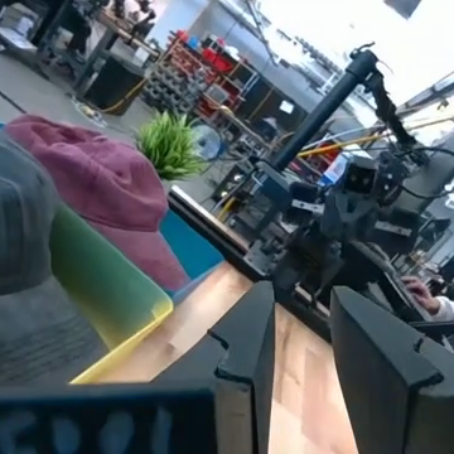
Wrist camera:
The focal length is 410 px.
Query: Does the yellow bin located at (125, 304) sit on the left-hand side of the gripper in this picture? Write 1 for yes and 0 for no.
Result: 1
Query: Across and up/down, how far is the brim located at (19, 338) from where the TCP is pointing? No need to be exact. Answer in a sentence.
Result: The move is 179 mm to the left and 104 mm down.
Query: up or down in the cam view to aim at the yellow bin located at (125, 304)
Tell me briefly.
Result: Down, as the camera sees it.
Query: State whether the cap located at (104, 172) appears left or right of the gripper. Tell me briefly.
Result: Left!
